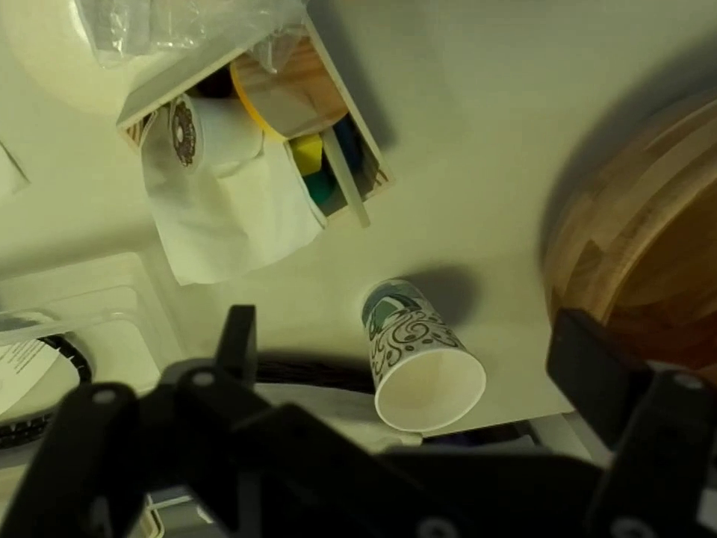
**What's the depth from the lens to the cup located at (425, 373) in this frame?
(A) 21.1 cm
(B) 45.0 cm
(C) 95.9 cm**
(B)

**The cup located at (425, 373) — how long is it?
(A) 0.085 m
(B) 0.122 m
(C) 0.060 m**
(B)

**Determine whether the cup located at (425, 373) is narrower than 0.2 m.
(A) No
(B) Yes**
(B)

